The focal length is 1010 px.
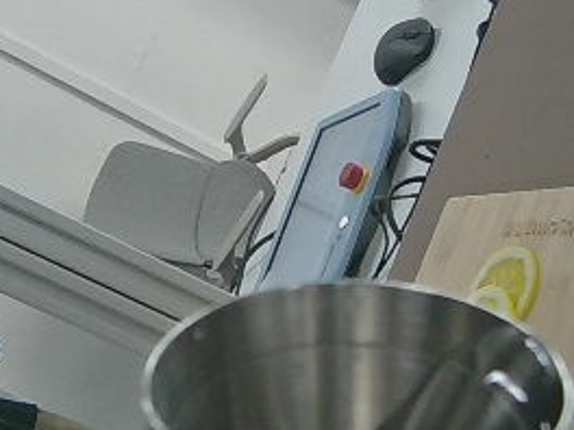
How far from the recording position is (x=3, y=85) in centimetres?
252.9

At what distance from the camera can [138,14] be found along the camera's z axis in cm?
265.2

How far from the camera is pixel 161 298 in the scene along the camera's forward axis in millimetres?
662

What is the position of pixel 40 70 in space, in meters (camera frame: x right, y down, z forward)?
(-0.629, -0.369, 2.555)

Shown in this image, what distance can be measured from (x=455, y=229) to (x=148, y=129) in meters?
2.06

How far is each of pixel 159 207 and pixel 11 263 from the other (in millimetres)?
1641

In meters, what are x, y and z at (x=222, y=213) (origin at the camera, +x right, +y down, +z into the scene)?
(-0.145, -0.003, 2.277)

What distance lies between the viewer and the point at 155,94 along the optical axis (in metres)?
2.66

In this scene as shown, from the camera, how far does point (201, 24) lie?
270.9 cm

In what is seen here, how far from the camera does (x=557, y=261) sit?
53.2 cm

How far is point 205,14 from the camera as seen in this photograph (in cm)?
271.3

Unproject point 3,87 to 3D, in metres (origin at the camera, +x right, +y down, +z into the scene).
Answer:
(-0.716, -0.321, 2.529)

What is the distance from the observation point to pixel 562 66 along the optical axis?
660mm

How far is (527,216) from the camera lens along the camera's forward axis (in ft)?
1.90
